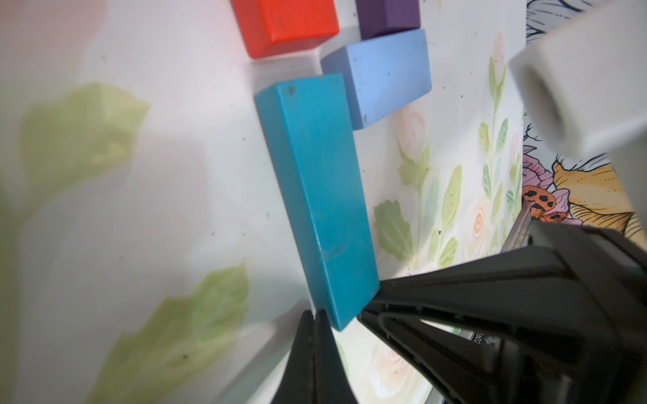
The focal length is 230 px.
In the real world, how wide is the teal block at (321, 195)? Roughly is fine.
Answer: Around 3 centimetres across.
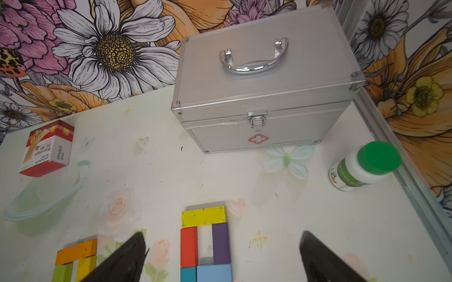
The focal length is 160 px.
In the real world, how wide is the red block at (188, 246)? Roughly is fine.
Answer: Around 3 centimetres across.
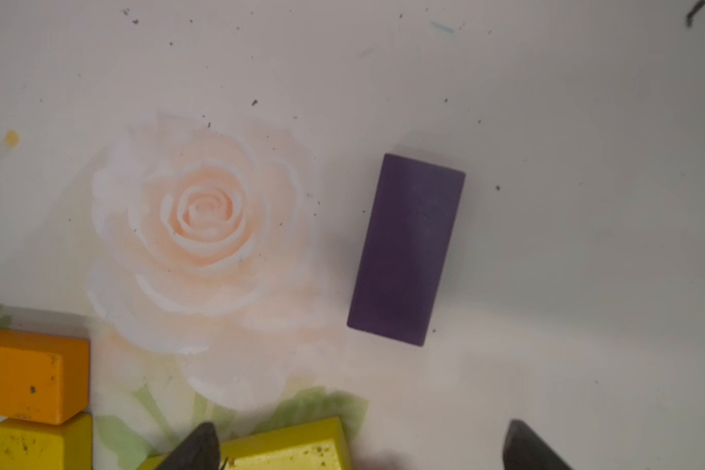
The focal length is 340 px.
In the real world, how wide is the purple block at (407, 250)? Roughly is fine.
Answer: Around 3 centimetres across.
